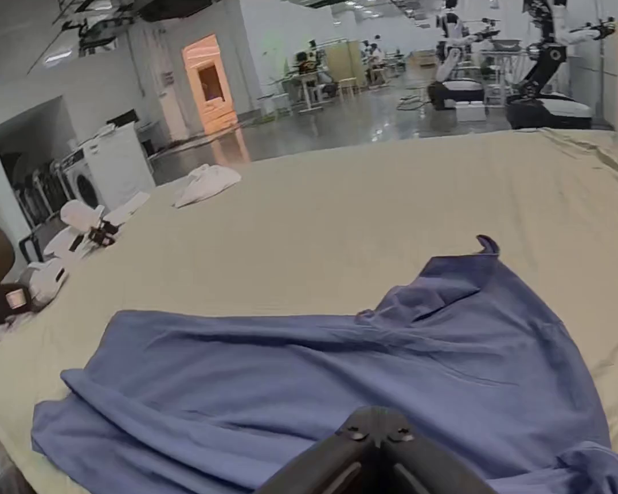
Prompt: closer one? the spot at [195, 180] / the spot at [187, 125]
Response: the spot at [195, 180]

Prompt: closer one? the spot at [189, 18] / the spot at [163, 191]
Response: the spot at [163, 191]

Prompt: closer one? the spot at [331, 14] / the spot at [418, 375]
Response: the spot at [418, 375]

